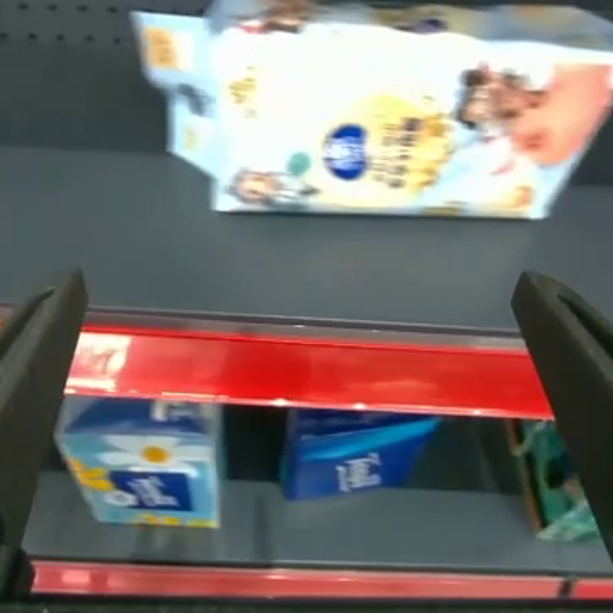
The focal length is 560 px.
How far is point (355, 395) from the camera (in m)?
0.287
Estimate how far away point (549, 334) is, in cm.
11.2
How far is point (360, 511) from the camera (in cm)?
63.6
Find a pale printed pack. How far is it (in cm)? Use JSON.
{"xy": [383, 111], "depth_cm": 28.5}
